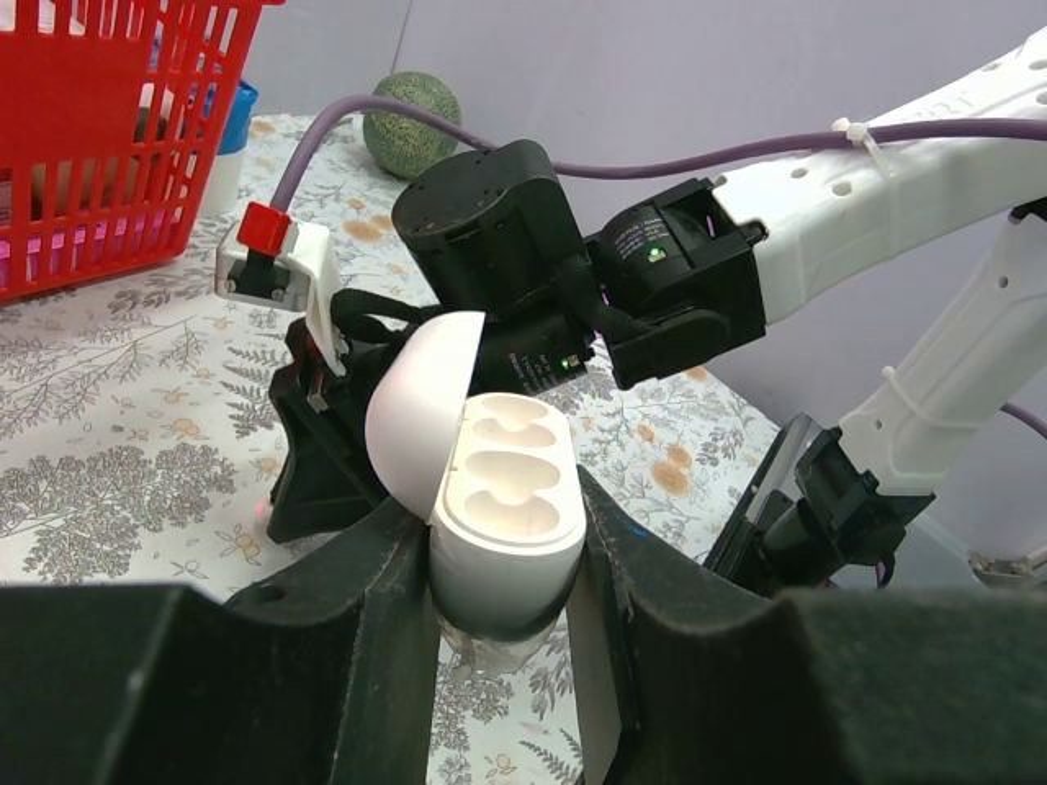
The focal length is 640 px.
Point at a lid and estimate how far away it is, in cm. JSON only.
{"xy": [416, 404], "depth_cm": 10.3}
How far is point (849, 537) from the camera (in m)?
0.478
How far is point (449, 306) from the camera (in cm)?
28.4
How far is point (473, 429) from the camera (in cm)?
11.7
